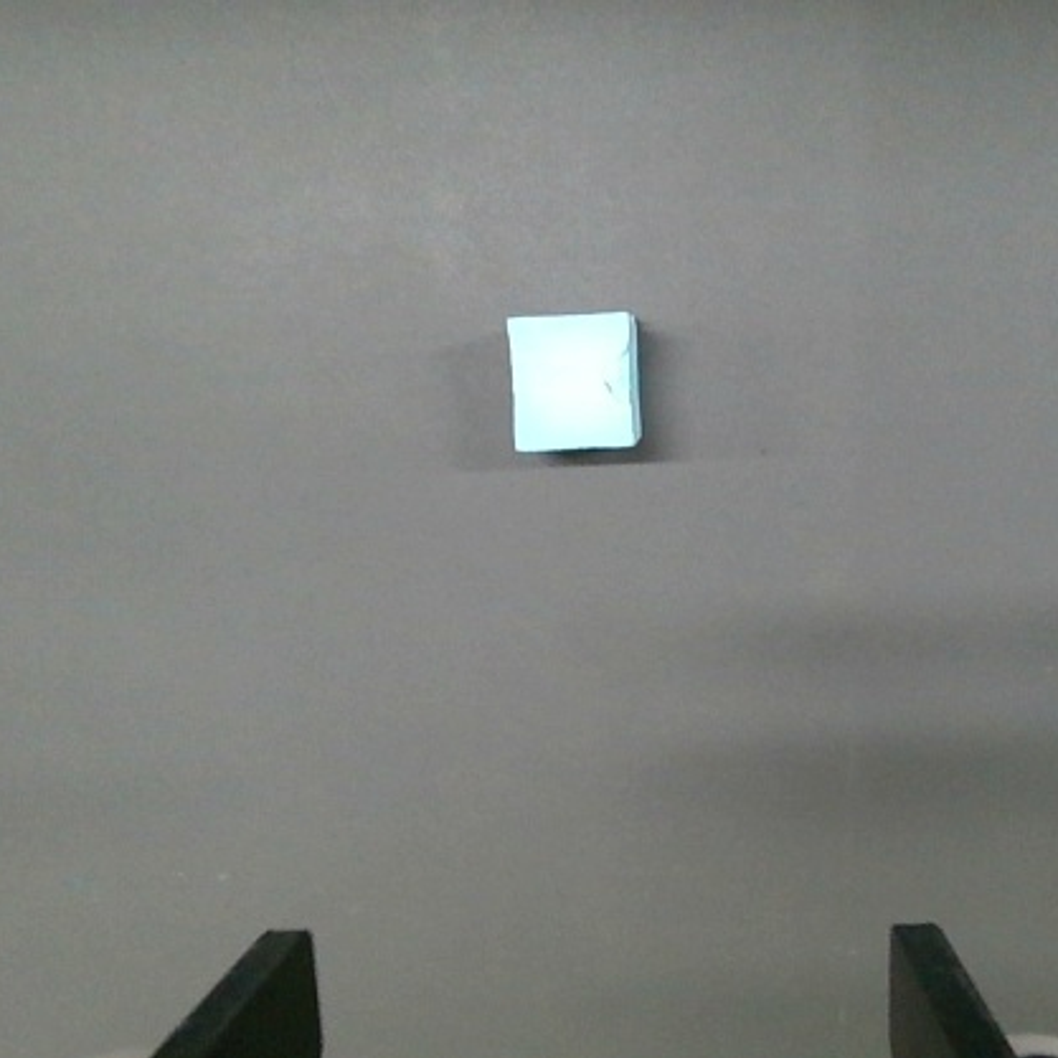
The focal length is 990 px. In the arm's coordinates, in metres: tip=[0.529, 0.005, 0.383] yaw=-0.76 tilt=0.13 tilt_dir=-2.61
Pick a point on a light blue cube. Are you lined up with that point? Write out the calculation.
Light blue cube: at (574, 366)
Spot straight below the gripper: (676, 583)
Offset right in the picture ≈ -0.044 m
Offset up in the picture ≈ 0.114 m
Picture right, in the arm's axes = (cos(yaw), sin(yaw)) = (cos(-0.76), sin(-0.76)) = (0.725, -0.689)
Picture up, in the arm's axes = (-sin(yaw), cos(yaw)) = (0.689, 0.725)
Move = offset right × picture right + offset up × picture up = -0.044 × (0.725, -0.689) + 0.114 × (0.689, 0.725) = (0.047, 0.113) m
New position = tip + move = (0.529, 0.005) + (0.047, 0.113) = (0.576, 0.118) m
Length of the move = √(0.047² + 0.113²) = 0.122 m
Lined up (within 0.02 m)? 0.122 ≥ 0.02, so no
